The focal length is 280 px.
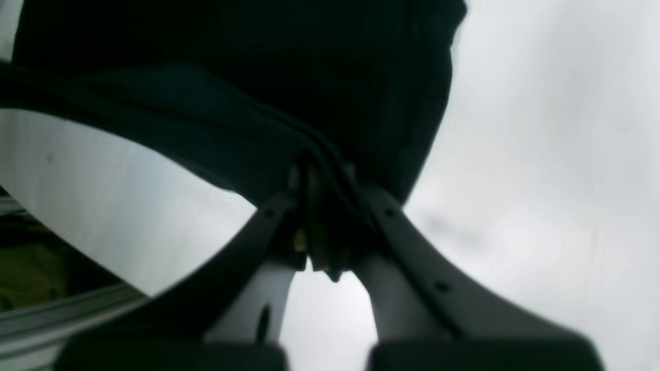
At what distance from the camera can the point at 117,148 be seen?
0.36m

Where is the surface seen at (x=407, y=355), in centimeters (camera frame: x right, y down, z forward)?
(1.1, 2.3, 3.9)

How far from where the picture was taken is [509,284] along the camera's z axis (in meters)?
0.21

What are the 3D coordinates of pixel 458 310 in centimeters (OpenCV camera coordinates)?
(2.4, 2.3, 5.2)

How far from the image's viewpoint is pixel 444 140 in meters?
0.22

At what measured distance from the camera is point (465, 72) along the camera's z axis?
0.722ft

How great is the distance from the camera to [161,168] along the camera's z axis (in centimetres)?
32.8

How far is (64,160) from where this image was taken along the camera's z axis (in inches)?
15.56

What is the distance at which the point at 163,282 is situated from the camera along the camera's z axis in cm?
32.7

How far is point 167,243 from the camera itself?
0.33 metres

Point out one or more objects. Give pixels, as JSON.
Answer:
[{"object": "T-shirt", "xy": [259, 77]}]
